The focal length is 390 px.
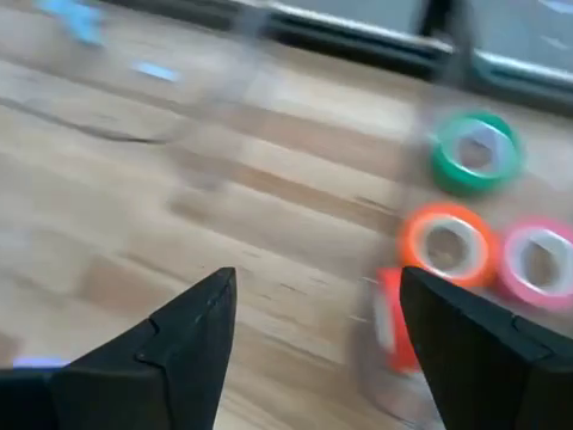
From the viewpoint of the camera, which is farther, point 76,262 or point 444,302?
point 76,262

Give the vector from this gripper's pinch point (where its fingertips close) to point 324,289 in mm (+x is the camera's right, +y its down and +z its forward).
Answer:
(18, 38, 184)

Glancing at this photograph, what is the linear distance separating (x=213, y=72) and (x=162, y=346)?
1.104ft

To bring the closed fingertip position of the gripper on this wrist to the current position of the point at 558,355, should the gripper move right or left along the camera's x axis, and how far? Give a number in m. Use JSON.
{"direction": "right", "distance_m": 0.032}

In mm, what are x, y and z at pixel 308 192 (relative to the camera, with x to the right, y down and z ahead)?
(18, -18, 316)

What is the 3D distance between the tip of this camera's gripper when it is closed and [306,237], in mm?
197

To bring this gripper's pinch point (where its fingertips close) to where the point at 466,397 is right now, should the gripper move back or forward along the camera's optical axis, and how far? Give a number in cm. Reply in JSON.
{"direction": "back", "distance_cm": 3.4}

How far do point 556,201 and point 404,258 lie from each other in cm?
13.2

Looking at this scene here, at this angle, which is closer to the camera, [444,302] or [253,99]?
[444,302]

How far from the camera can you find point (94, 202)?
0.333 meters

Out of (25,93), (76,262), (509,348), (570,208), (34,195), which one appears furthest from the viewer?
(25,93)

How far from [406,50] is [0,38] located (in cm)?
40.7

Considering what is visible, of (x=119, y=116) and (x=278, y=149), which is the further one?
(x=119, y=116)

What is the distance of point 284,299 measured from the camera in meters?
0.294

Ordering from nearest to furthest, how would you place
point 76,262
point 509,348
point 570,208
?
point 509,348 → point 570,208 → point 76,262

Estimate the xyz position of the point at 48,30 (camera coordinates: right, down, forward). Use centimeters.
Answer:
(-24.5, -19.0, 39.3)

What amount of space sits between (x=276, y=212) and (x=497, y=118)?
0.181m

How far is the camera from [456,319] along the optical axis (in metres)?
0.077

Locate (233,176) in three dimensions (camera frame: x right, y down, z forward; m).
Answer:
(-0.045, -0.033, 0.327)

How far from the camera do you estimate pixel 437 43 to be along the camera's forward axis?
322 millimetres

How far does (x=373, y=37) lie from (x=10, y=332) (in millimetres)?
389

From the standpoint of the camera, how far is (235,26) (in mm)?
365

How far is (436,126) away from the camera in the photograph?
320mm

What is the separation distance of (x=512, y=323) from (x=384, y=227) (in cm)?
23.4

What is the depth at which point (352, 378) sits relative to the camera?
273 mm

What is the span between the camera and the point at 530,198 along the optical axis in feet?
0.962

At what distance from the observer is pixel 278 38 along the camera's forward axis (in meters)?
0.359
